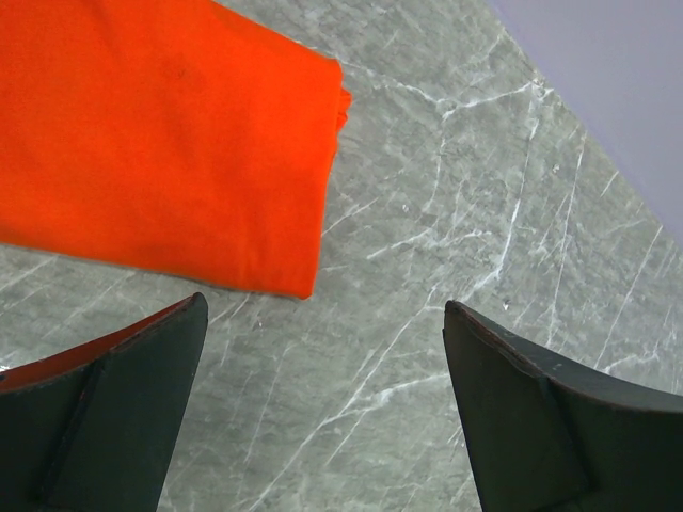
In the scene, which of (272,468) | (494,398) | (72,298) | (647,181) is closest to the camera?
(494,398)

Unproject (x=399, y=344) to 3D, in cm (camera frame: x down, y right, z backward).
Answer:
(8.2, 5.7, -40.1)

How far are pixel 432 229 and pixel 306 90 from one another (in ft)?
0.611

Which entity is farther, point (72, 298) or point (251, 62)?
point (251, 62)

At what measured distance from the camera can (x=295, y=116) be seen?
0.321 m

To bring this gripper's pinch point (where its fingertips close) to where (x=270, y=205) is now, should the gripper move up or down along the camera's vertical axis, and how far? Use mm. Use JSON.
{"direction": "up", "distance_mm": 57}

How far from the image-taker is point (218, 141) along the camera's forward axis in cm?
29.1

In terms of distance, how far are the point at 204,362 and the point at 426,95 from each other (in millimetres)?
330

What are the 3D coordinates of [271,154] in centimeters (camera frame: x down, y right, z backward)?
(-7.8, -5.1, -31.0)

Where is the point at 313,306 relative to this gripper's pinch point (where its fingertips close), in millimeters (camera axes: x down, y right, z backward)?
(23, -17, -208)

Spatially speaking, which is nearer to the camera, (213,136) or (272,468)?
(213,136)

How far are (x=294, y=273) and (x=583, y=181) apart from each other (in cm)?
45.5

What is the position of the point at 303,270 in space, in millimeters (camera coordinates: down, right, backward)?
(9, -28, -320)

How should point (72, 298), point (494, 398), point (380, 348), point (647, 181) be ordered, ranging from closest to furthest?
point (494, 398) → point (72, 298) → point (380, 348) → point (647, 181)

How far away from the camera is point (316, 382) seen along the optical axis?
356 millimetres

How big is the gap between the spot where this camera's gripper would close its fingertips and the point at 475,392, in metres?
0.058

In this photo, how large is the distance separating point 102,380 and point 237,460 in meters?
0.271

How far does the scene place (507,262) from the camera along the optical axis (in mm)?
480

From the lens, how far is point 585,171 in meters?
0.565

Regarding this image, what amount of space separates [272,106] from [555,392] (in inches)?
11.40

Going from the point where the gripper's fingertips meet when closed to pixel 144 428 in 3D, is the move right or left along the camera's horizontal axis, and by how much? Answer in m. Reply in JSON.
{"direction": "left", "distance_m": 0.043}

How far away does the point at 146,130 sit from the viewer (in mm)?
268

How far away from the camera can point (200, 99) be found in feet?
0.937

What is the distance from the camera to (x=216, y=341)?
31.6 centimetres

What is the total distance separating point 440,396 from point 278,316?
7.79 inches

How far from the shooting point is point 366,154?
1.273 feet
